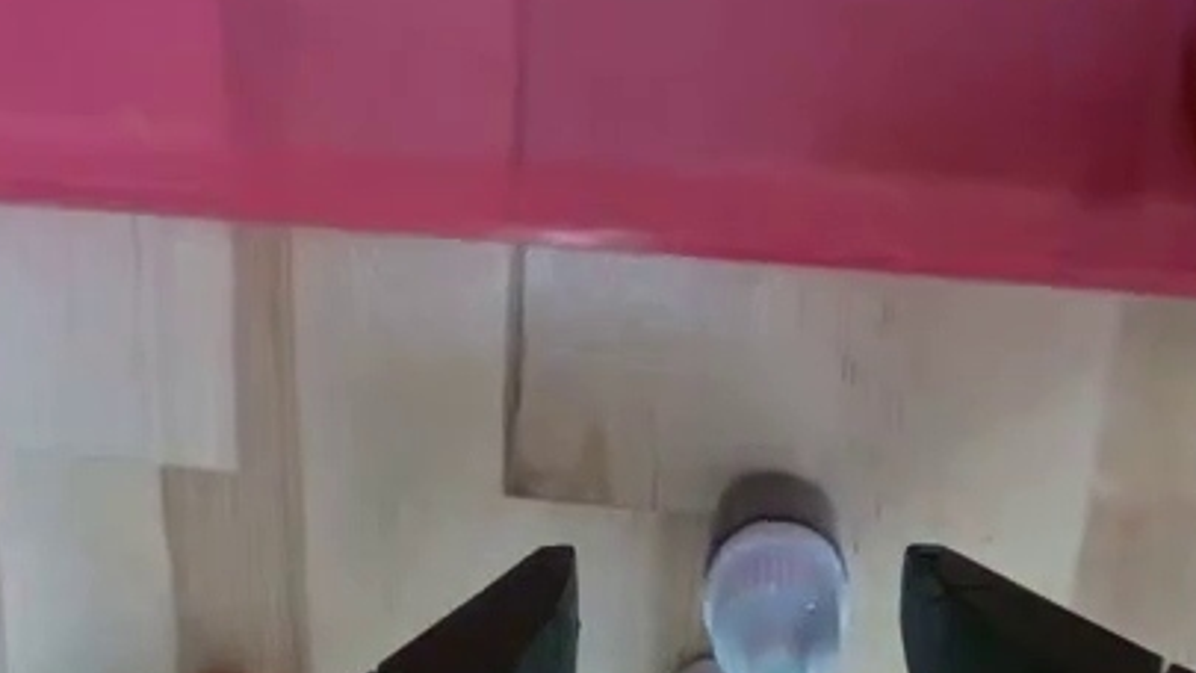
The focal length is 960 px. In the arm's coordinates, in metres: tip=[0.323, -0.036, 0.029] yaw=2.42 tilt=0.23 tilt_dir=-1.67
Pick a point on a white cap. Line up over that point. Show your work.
White cap: at (775, 603)
Going straight down, the gripper lands at: (762, 601)
Gap right in the picture ≈ 0.001 m
Gap up in the picture ≈ 0.000 m
Picture right, in the arm's axes = (cos(yaw), sin(yaw)) = (cos(2.42), sin(2.42)) = (-0.751, 0.661)
Picture up, in the arm's axes = (-sin(yaw), cos(yaw)) = (-0.661, -0.751)
Move = gap right * picture right + gap up * picture up = 0.001 * (-0.751, 0.661) + 0.000 * (-0.661, -0.751) = (-0.001, 0.001) m
Goal = tip + move = (0.323, -0.036) + (-0.001, 0.001) = (0.322, -0.035) m
Length of the move = sqrt((-0.001)^2 + 0.001^2) = 0.001 m
Already lined up (within 0.02 m)? 0.001 < 0.02, so yes
